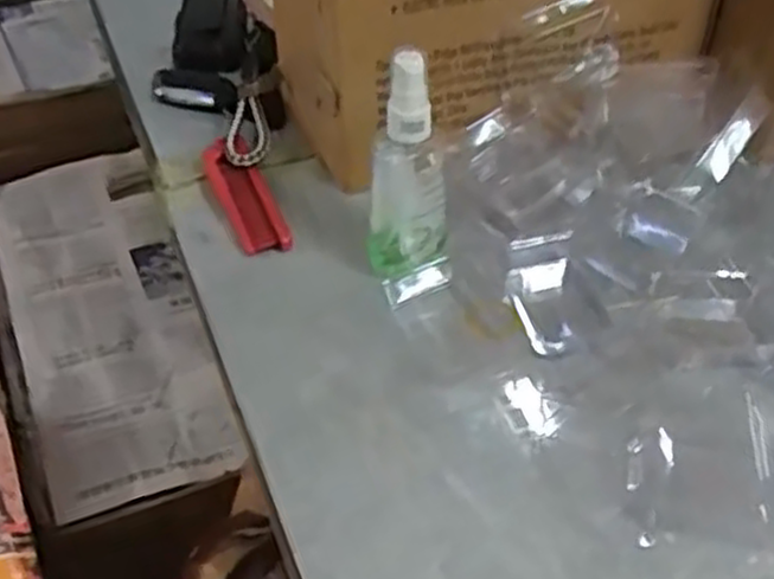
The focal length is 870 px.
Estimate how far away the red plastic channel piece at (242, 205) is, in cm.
55.2
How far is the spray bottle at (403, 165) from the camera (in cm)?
47.8
